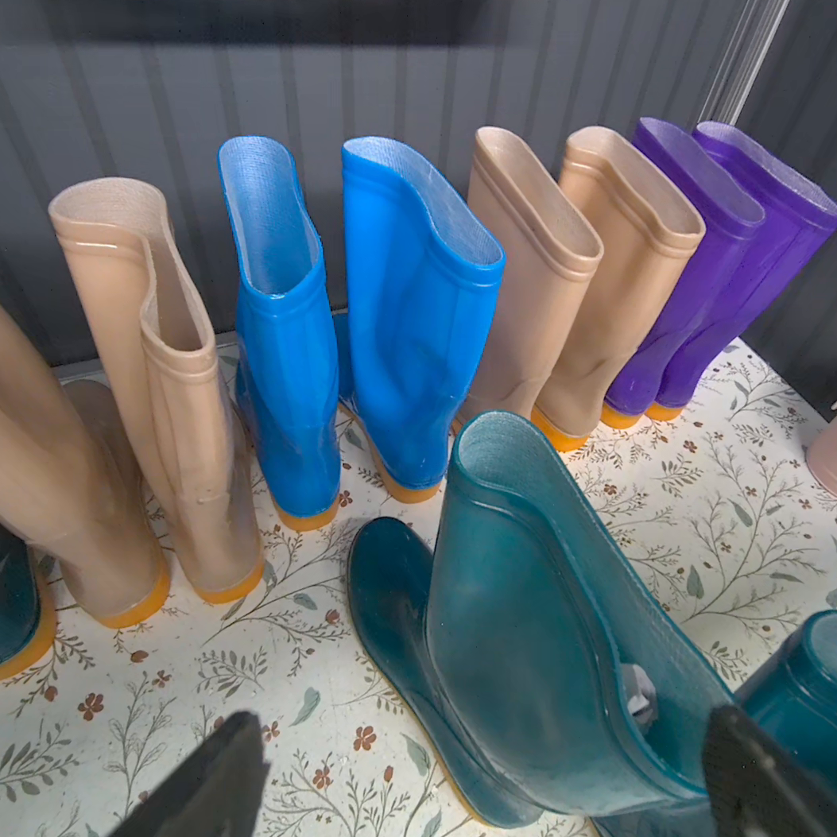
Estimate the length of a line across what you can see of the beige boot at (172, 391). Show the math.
Actual size ≈ 29.0 cm
Edge pixels: (98, 179), (244, 594)
Apparent size = √((244 − 98)² + (594 − 179)²) = 440 px
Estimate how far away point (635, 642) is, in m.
0.21
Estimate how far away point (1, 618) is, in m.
0.35
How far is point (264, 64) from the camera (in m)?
0.49
